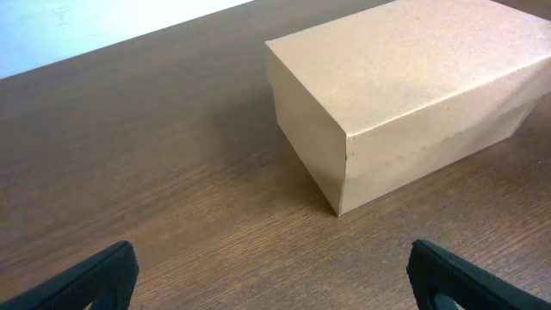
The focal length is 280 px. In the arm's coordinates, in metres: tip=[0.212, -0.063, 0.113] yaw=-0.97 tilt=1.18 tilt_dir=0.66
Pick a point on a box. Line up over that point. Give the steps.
Box: at (408, 82)
Where the gripper would land: below the picture
Offset right in the picture ~ 0.086 m
Offset up in the picture ~ 0.123 m
Picture right, in the arm's axes = (cos(yaw), sin(yaw)) = (cos(-0.97), sin(-0.97)) = (0.565, -0.825)
Picture up, in the arm's axes = (-sin(yaw), cos(yaw)) = (0.825, 0.565)
Move = offset right * picture right + offset up * picture up = 0.086 * (0.565, -0.825) + 0.123 * (0.825, 0.565) = (0.150, -0.001) m
Goal = tip + move = (0.212, -0.063) + (0.150, -0.001) = (0.362, -0.064) m
Length of the move = sqrt(0.150**2 + (-0.001)**2) = 0.150 m
Lined up already (within 0.02 m)? 0.150 >= 0.02, so no
